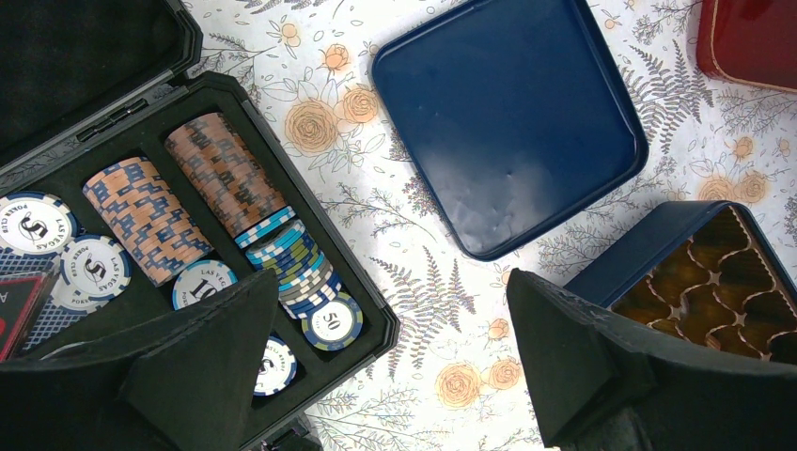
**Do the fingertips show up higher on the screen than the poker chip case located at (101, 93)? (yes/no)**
no

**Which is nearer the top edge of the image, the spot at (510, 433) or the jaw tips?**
the jaw tips

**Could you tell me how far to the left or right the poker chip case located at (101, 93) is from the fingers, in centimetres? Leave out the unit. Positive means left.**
+17.3

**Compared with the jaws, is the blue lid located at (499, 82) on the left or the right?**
right

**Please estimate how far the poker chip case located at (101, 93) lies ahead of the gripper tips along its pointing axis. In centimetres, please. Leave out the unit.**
12.9

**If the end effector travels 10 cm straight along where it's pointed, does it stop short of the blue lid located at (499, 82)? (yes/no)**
yes

